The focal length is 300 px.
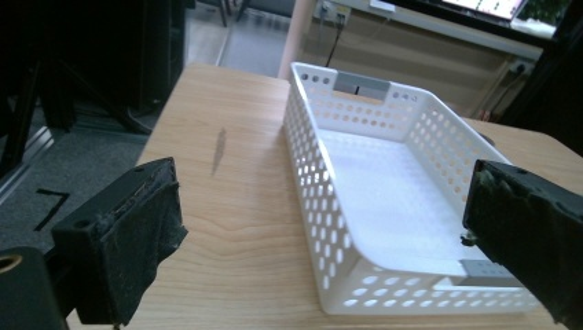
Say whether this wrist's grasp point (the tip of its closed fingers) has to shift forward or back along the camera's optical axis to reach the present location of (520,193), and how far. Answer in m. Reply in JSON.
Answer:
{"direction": "back", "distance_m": 0.039}

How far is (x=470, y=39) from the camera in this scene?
1.452 meters

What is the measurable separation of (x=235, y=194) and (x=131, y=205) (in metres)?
0.219

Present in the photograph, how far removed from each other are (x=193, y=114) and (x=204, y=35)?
2.645 m

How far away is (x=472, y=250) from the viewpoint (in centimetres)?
30.4

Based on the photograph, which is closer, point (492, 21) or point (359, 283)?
point (359, 283)

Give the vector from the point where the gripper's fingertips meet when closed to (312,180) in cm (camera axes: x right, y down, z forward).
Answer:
(0.8, 0.6, 14.1)

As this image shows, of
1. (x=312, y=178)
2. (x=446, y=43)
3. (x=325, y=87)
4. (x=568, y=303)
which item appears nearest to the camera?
(x=568, y=303)

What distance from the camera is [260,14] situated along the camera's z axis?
331.7cm

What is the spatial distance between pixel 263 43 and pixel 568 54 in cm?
233.7

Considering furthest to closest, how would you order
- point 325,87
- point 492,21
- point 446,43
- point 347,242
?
1. point 446,43
2. point 492,21
3. point 325,87
4. point 347,242

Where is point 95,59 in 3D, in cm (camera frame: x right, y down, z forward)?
(-75.6, -40.7, 114.1)

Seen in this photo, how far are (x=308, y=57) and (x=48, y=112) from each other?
1155mm

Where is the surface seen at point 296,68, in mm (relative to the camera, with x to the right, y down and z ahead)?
(6, -121, 371)

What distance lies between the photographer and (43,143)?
1087 mm

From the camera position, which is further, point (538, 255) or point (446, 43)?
point (446, 43)

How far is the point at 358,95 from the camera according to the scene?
40.8 centimetres

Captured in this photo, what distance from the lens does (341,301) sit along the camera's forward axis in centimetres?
20.0

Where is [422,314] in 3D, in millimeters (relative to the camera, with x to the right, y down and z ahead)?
(101, 115, 228)

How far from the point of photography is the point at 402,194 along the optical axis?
0.349 meters

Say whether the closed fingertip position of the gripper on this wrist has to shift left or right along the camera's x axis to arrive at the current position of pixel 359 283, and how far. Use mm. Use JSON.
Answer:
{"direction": "right", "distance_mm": 31}

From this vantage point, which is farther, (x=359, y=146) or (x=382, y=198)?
(x=359, y=146)

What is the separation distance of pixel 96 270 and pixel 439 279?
179 mm

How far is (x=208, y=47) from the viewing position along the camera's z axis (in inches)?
97.12

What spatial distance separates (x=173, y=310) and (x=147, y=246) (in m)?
0.145

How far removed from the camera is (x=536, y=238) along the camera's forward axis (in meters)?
0.070

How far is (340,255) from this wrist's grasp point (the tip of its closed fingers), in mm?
92
